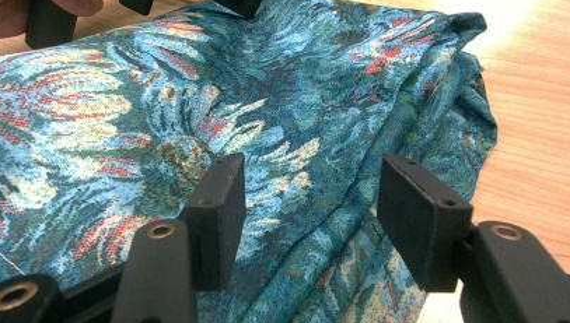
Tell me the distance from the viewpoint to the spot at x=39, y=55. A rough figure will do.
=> 137 mm.
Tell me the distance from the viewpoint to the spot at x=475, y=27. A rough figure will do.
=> 145 mm.
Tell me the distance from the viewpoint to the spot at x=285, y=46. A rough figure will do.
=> 190 mm.
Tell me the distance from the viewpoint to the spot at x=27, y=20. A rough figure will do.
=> 210 mm.
